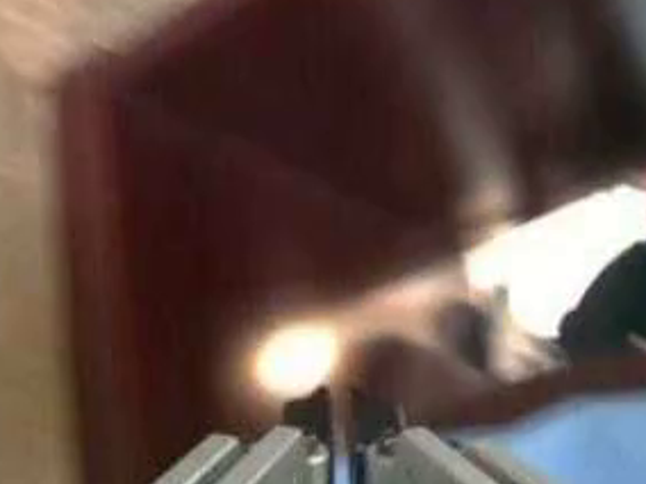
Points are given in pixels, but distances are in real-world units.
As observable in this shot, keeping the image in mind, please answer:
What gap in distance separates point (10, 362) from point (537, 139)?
2.757 ft

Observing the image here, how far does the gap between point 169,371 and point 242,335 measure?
140 mm

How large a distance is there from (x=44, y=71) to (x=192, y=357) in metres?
0.278

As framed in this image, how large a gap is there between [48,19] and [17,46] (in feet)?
0.200

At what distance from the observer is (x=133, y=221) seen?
0.726 meters

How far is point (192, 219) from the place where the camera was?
816 mm

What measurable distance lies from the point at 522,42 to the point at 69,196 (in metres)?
0.537

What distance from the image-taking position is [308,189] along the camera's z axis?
1070mm

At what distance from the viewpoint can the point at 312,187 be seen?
1.081m

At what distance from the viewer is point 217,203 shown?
0.868 metres

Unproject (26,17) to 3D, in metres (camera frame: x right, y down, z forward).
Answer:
(-0.316, -0.180, 0.766)

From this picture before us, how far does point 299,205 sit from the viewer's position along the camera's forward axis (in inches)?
40.75

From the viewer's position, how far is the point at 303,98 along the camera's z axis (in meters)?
0.864

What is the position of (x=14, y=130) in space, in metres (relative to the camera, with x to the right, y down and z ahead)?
(-0.306, -0.084, 0.721)

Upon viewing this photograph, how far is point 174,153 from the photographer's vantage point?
31.69 inches

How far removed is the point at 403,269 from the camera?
1.332 m

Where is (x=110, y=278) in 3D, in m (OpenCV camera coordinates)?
(-0.201, 0.025, 0.696)

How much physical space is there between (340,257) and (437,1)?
1.395 feet
